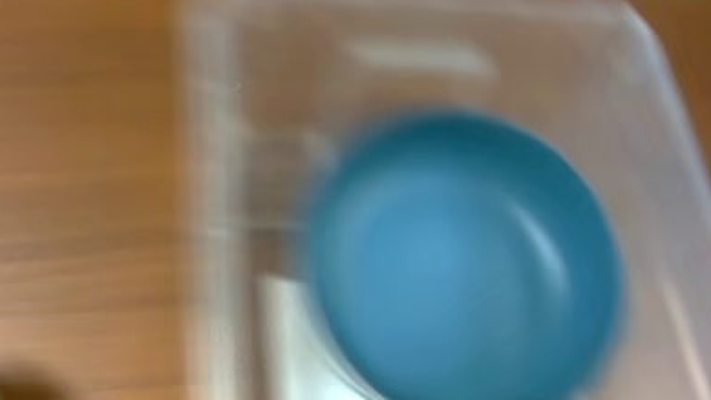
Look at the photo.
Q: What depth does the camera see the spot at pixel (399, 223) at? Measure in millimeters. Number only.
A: 402
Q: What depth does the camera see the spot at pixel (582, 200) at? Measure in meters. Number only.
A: 0.391
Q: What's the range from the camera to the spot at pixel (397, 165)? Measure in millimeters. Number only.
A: 406
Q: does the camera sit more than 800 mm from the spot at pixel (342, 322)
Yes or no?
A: No
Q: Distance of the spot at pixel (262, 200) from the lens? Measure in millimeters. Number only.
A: 421
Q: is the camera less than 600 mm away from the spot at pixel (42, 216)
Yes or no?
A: Yes
